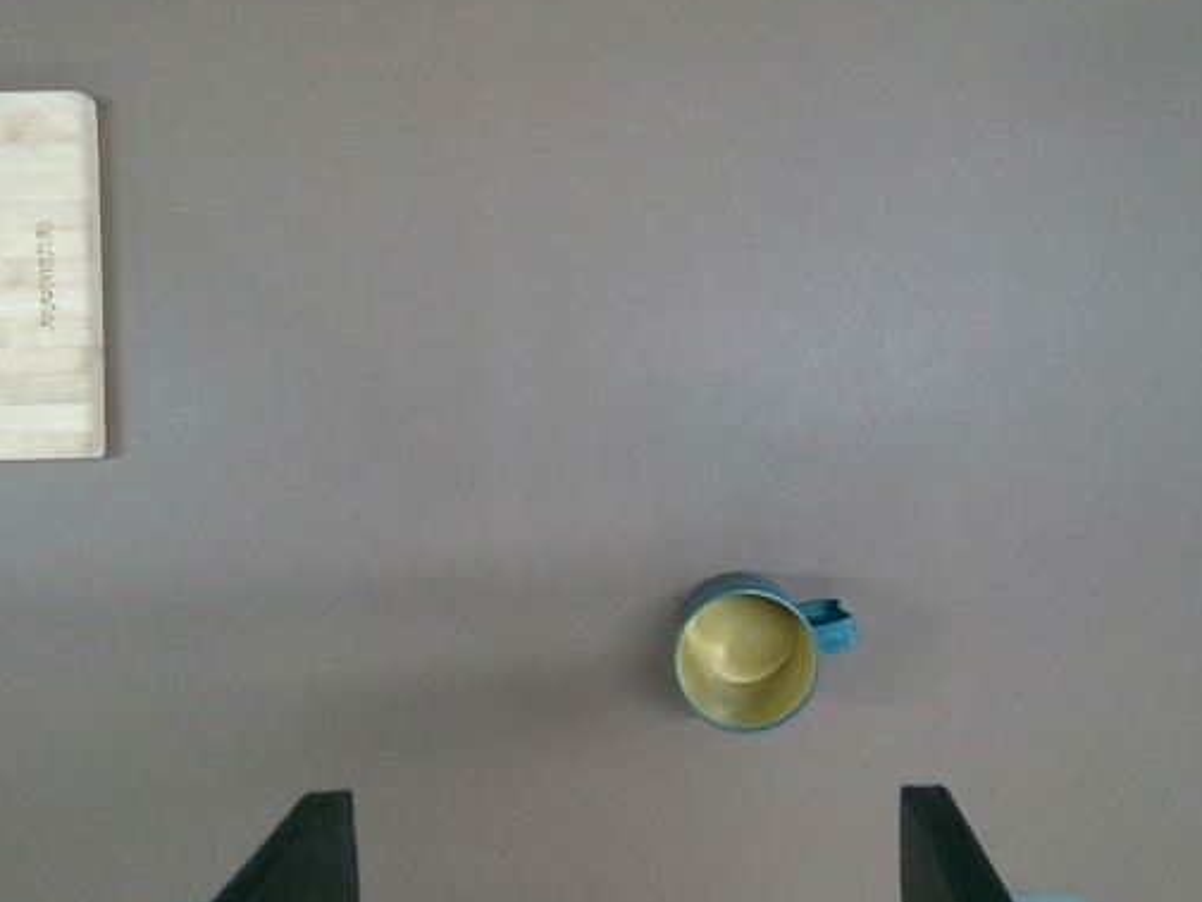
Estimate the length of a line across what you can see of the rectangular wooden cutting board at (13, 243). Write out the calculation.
True span ≈ 24.0 cm
Edges: (13, 94), (13, 459)
Span in the image = 459 - 94 = 365 px
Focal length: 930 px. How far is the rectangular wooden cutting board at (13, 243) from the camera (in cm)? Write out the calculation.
Distance = focal length * true span / span in the image = 930 * 24.0 / 365 = 61.2 cm
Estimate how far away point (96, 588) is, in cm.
61.9
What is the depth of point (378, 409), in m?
0.614
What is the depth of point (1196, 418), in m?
0.604
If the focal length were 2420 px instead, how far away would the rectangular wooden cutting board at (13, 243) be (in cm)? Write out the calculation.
Distance = focal length * true span / span in the image = 2420 * 24.0 / 365 = 159.1 cm
